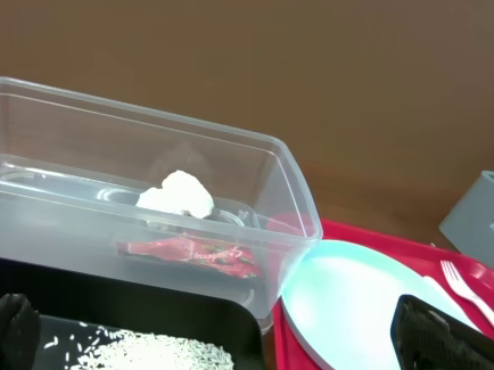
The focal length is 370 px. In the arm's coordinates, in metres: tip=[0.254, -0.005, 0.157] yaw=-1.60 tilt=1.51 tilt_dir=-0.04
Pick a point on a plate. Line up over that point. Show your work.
Plate: at (347, 285)
Where the gripper would land: below the image
Offset right in the image ≈ 0.180 m
Offset up in the image ≈ 0.214 m
Image right, in the arm's axes = (cos(yaw), sin(yaw)) = (cos(-1.60), sin(-1.60)) = (-0.029, -1.000)
Image up, in the arm's axes = (-sin(yaw), cos(yaw)) = (1.000, -0.029)
Move = offset right * image right + offset up * image up = 0.180 * (-0.029, -1.000) + 0.214 * (1.000, -0.029) = (0.209, -0.186) m
New position = tip + move = (0.254, -0.005) + (0.209, -0.186) = (0.463, -0.191) m
Length of the move = sqrt(0.209^2 + (-0.186)^2) = 0.280 m
Already lined up (within 0.02 m)? 0.280 >= 0.02, so no
